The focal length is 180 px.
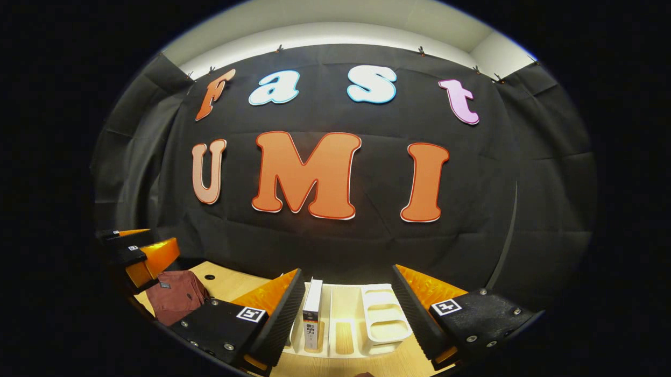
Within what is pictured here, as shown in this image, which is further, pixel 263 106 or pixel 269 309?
pixel 263 106

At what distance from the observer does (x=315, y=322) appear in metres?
0.226

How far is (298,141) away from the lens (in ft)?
1.763

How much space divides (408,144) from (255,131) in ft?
1.760

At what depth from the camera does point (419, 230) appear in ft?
1.743

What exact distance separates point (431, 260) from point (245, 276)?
81.2 centimetres

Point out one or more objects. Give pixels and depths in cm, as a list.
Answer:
- bookshelf [385,319]: 27.6 cm
- bench [223,284]: 51.5 cm

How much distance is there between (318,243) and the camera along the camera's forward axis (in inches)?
22.16

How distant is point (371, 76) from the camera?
54.0 cm

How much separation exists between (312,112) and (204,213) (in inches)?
26.35

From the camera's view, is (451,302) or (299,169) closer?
(451,302)

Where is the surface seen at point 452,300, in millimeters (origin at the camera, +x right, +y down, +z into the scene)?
(65, 70, 59)

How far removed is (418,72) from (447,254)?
0.873 m

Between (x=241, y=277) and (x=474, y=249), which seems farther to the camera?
(x=241, y=277)

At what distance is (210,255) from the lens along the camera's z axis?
0.645m

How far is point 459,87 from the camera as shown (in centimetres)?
47.6

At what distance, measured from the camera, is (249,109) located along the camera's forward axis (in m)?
0.580

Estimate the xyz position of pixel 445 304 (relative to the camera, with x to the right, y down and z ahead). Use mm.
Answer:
(58, 70, 58)
